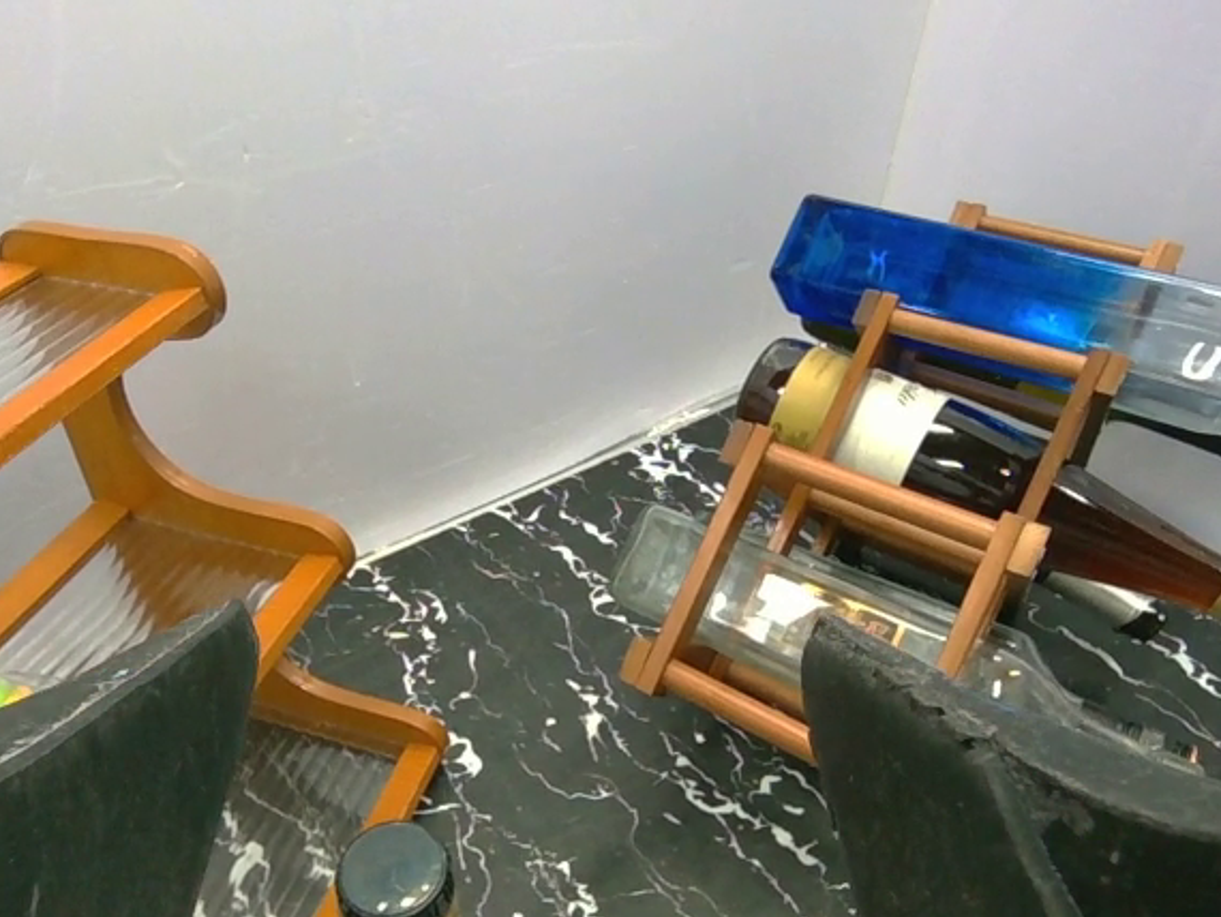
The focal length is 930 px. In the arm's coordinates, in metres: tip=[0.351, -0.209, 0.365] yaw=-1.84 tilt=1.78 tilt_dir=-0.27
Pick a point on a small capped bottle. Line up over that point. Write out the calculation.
Small capped bottle: pixel (395, 890)
Going straight down, the gripper lands: below the picture
Gap right in the picture ≈ -0.031 m
Gap up in the picture ≈ 0.010 m
Picture right, in the arm's axes = (cos(yaw), sin(yaw)) = (cos(-1.84), sin(-1.84)) = (-0.266, -0.964)
Picture up, in the arm's axes = (-sin(yaw), cos(yaw)) = (0.964, -0.266)
Move = gap right * picture right + gap up * picture up = -0.031 * (-0.266, -0.964) + 0.010 * (0.964, -0.266) = (0.018, 0.027) m
Target = tip + move = (0.351, -0.209) + (0.018, 0.027) = (0.369, -0.182) m
Distance to move = sqrt(0.018^2 + 0.027^2) = 0.032 m
Lined up to begin with (within 0.02 m)? 0.032 >= 0.02, so no
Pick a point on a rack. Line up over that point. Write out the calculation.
Rack: pixel (887, 504)
Going straight down, the gripper lands: below the picture
Gap right in the picture ≈ 0.144 m
Gap up in the picture ≈ 0.192 m
Picture right, in the arm's axes = (cos(yaw), sin(yaw)) = (cos(-1.84), sin(-1.84)) = (-0.266, -0.964)
Picture up, in the arm's axes = (-sin(yaw), cos(yaw)) = (0.964, -0.266)
Move = gap right * picture right + gap up * picture up = 0.144 * (-0.266, -0.964) + 0.192 * (0.964, -0.266) = (0.147, -0.190) m
Target = tip + move = (0.351, -0.209) + (0.147, -0.190) = (0.498, -0.399) m
Distance to move = sqrt(0.147^2 + (-0.190)^2) = 0.240 m
Lined up to begin with (within 0.02 m)? 0.240 >= 0.02, so no
